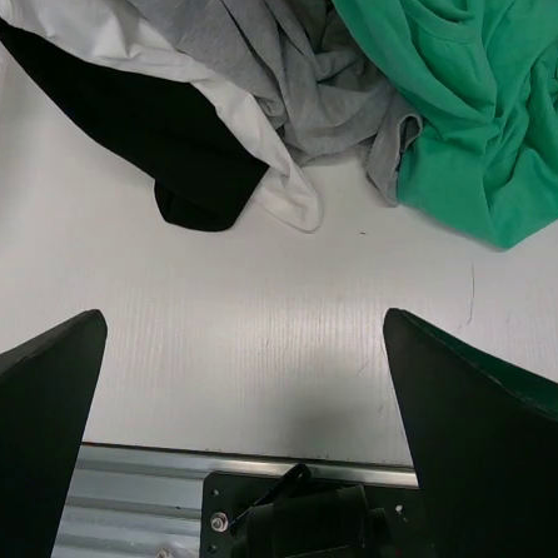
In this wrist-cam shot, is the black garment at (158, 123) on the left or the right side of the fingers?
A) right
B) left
B)
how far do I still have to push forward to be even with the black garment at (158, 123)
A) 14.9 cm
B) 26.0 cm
B)
